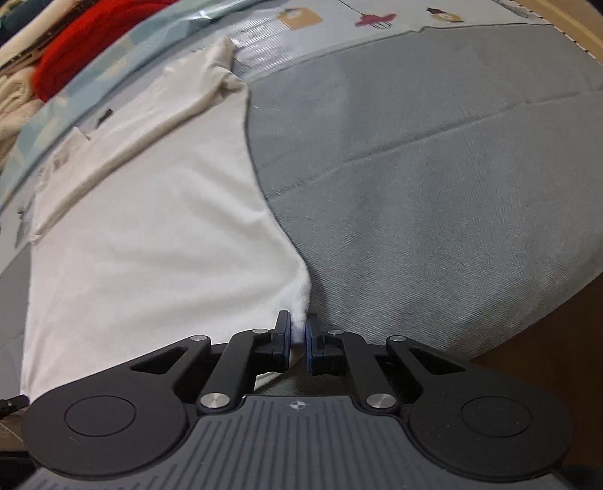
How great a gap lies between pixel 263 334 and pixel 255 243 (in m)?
0.129

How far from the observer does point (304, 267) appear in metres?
0.197

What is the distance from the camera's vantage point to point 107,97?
0.525 m

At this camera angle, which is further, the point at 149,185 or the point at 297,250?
the point at 149,185

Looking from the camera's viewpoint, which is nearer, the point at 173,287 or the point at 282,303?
the point at 282,303

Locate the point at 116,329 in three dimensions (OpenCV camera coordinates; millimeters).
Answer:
(-174, 73, 228)

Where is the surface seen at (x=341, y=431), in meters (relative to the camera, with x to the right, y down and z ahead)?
(0.009, 0.036, 0.049)

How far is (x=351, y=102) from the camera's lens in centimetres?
26.1

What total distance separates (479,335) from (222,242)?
208 mm

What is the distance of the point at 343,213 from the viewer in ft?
0.699

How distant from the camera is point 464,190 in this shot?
192 mm

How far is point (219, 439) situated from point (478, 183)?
0.773ft

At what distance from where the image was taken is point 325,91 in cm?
27.9

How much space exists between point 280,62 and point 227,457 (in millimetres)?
421

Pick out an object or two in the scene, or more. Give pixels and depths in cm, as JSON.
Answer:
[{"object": "pale printed sheet", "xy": [339, 22], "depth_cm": 34.8}]

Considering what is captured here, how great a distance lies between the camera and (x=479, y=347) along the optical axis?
0.151 m

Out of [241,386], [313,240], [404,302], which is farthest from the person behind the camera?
[313,240]

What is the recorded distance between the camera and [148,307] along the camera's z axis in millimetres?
227
